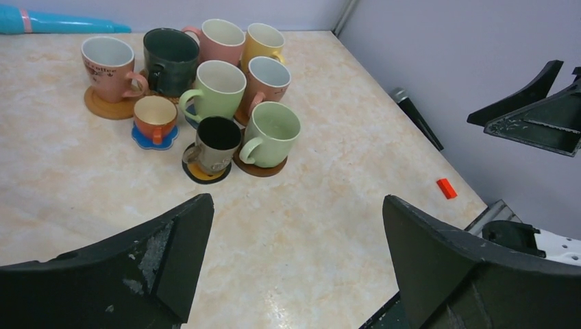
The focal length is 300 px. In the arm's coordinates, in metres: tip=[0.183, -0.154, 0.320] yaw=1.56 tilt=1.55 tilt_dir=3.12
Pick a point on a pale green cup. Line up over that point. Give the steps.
Pale green cup: pixel (216, 103)
Going straight down, the gripper lands at: (208, 322)
Error right in the image: about -0.053 m, ignoring height (the point only appears right of the landing spot because of the viewpoint)
Error up in the image: about 0.303 m
Image right, in the arm's axes = (cos(yaw), sin(yaw)) = (cos(1.56), sin(1.56)) = (0.011, 1.000)
Image up, in the arm's axes = (-sin(yaw), cos(yaw)) = (-1.000, 0.011)
Move = error right * image right + error up * image up = -0.053 * (0.011, 1.000) + 0.303 * (-1.000, 0.011) = (-0.304, -0.050) m
Goal = tip + move = (0.183, -0.154) + (-0.304, -0.050) = (-0.121, -0.204) m
Distance to move = sqrt((-0.304)^2 + (-0.050)^2) = 0.308 m
Lined up to begin with (within 0.02 m)? 0.308 >= 0.02, so no
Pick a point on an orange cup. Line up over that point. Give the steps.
Orange cup: pixel (154, 110)
Going straight down, the gripper lands at: (208, 322)
Error right in the image: about -0.142 m
Error up in the image: about 0.274 m
Image right, in the arm's axes = (cos(yaw), sin(yaw)) = (cos(1.56), sin(1.56)) = (0.011, 1.000)
Image up, in the arm's axes = (-sin(yaw), cos(yaw)) = (-1.000, 0.011)
Move = error right * image right + error up * image up = -0.142 * (0.011, 1.000) + 0.274 * (-1.000, 0.011) = (-0.276, -0.139) m
Goal = tip + move = (0.183, -0.154) + (-0.276, -0.139) = (-0.093, -0.293) m
Distance to move = sqrt((-0.276)^2 + (-0.139)^2) = 0.309 m
Lined up to begin with (within 0.02 m)? 0.309 >= 0.02, so no
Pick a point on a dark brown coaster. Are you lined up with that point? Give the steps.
Dark brown coaster: pixel (259, 171)
Going straight down, the gripper lands at: (208, 322)
Error right in the image: about 0.044 m
Error up in the image: about 0.243 m
Image right, in the arm's axes = (cos(yaw), sin(yaw)) = (cos(1.56), sin(1.56)) = (0.011, 1.000)
Image up, in the arm's axes = (-sin(yaw), cos(yaw)) = (-1.000, 0.011)
Move = error right * image right + error up * image up = 0.044 * (0.011, 1.000) + 0.243 * (-1.000, 0.011) = (-0.243, 0.047) m
Goal = tip + move = (0.183, -0.154) + (-0.243, 0.047) = (-0.060, -0.107) m
Distance to move = sqrt((-0.243)^2 + 0.047^2) = 0.248 m
Lined up (within 0.02 m)? 0.248 >= 0.02, so no
